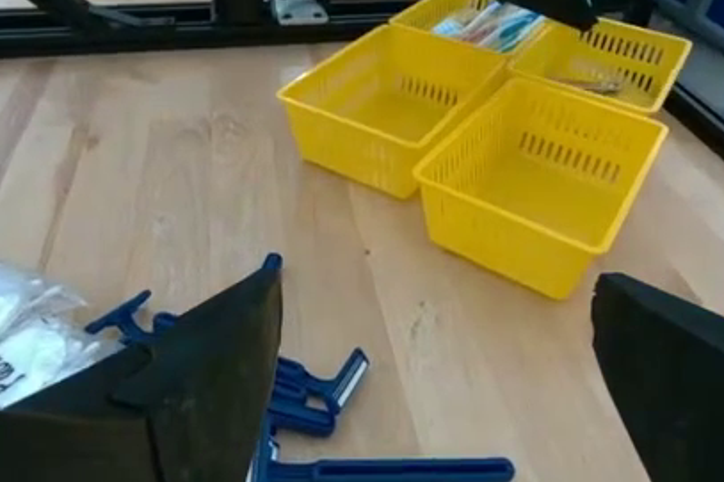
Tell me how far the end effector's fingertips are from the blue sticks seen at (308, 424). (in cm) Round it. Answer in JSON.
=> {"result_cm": 18}
